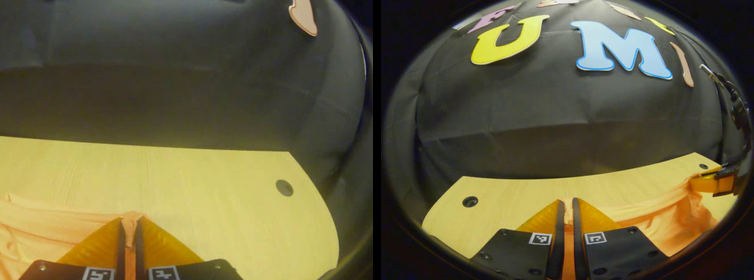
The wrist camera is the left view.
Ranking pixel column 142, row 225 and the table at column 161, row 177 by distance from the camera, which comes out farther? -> The table at column 161, row 177 is the farther one.
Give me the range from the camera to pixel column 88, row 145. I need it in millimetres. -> Depth: 314 mm.
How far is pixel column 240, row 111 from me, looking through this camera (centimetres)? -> Approximately 37 cm.
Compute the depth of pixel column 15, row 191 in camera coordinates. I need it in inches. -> The camera is 7 in from pixel column 15, row 191.
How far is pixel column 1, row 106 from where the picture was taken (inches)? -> That's 8 in.
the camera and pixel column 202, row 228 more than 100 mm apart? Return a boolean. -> true
